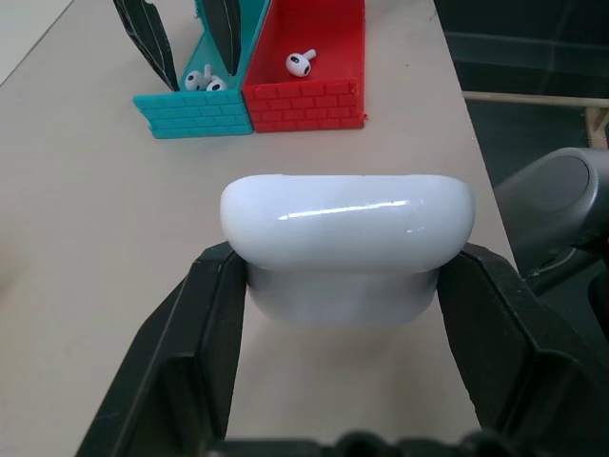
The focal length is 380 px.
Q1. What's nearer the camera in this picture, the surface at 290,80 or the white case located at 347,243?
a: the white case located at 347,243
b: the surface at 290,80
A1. a: the white case located at 347,243

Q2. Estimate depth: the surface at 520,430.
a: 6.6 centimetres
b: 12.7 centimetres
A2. a: 6.6 centimetres

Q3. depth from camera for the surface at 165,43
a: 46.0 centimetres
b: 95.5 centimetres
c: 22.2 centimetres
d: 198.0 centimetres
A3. c: 22.2 centimetres

